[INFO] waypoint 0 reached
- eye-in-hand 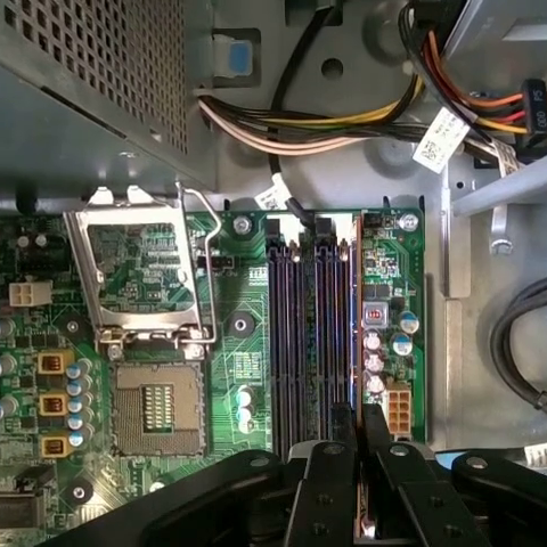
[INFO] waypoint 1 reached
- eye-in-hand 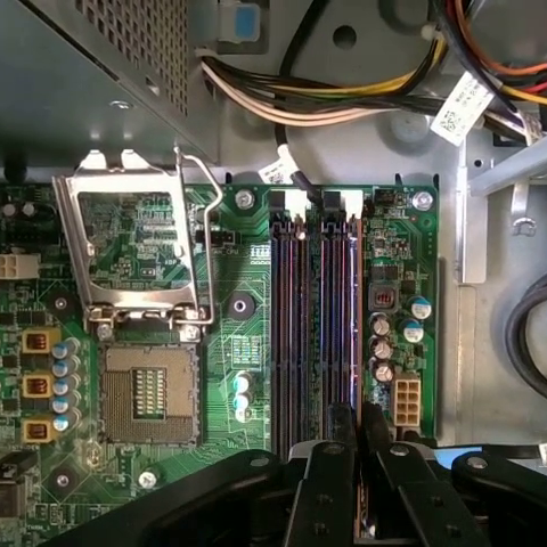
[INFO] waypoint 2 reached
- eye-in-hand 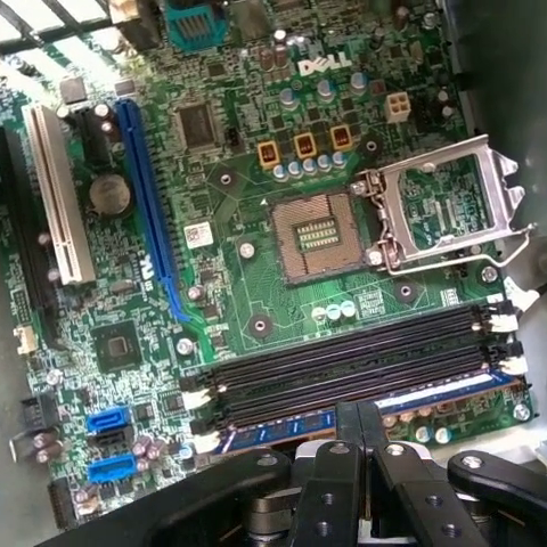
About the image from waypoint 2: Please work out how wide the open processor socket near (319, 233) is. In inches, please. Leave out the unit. 1.5
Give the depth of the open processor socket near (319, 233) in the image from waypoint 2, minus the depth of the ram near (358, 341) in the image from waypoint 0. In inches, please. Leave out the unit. 1.4
